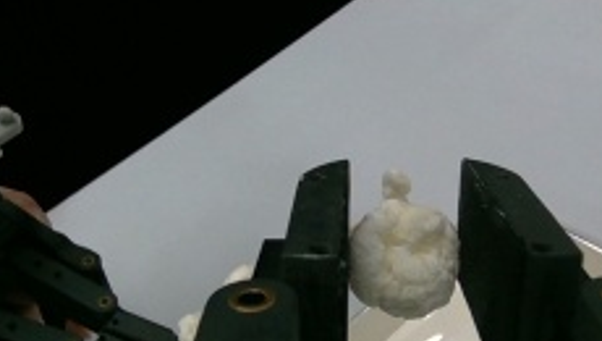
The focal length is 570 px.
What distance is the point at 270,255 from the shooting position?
3.57 inches

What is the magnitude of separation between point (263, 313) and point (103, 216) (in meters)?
0.422

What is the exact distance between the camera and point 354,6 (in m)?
0.562

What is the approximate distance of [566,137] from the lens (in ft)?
0.968

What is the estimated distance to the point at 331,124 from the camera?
413 millimetres

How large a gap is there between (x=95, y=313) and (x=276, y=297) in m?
0.190

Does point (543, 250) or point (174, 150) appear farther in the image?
point (174, 150)

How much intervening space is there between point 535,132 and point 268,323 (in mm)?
282

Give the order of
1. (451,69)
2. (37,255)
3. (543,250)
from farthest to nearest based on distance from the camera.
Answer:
(451,69)
(37,255)
(543,250)

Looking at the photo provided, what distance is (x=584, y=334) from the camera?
6.3cm

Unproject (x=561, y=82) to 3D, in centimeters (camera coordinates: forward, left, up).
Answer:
(33.0, -15.8, 5.3)

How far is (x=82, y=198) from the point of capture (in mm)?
502

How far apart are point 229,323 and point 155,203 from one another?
1.279 feet

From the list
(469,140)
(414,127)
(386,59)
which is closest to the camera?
(469,140)

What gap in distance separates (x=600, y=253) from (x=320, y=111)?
254 mm

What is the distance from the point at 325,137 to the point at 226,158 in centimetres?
8.6

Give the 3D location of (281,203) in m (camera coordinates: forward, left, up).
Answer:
(0.370, 0.011, -0.021)

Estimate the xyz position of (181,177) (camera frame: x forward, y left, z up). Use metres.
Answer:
(0.455, 0.091, -0.005)

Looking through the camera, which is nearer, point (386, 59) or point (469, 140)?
point (469, 140)

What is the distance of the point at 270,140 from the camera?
17.12 inches

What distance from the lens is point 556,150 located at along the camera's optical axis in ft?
0.957

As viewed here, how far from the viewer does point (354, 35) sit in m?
0.511
